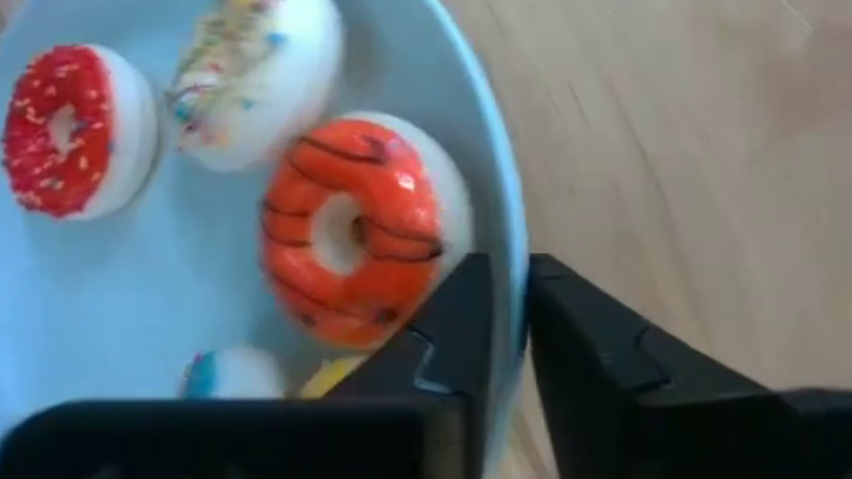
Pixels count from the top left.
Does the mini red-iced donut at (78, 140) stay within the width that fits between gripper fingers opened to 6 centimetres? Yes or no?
yes
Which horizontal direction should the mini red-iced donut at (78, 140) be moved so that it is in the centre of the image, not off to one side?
right
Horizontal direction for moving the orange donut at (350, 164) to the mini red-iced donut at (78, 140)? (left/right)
left
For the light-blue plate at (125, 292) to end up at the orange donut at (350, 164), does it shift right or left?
right
